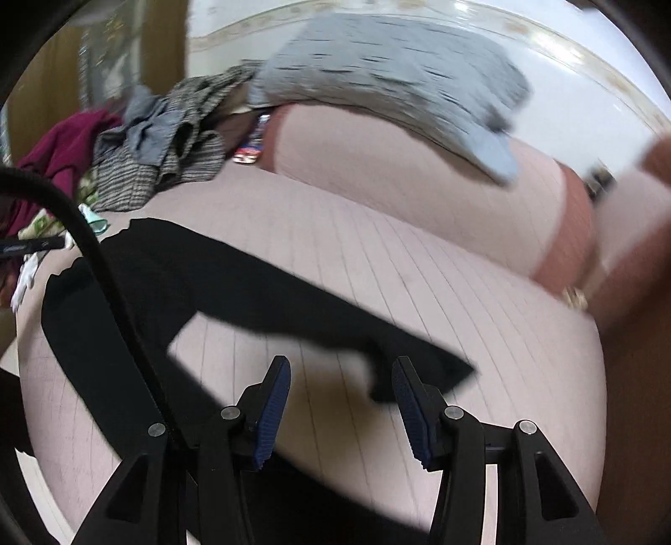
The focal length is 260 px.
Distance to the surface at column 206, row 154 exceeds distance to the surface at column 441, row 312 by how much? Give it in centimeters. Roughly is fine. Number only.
22
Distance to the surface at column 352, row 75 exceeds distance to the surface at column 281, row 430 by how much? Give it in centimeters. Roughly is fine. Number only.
16
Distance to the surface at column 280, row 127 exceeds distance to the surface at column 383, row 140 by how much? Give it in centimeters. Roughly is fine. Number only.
10
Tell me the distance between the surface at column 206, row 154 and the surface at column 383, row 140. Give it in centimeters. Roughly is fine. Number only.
43
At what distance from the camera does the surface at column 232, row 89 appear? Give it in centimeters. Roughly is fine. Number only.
45
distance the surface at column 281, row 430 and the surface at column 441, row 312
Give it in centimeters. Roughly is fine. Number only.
22
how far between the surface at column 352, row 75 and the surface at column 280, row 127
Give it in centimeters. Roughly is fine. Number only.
23
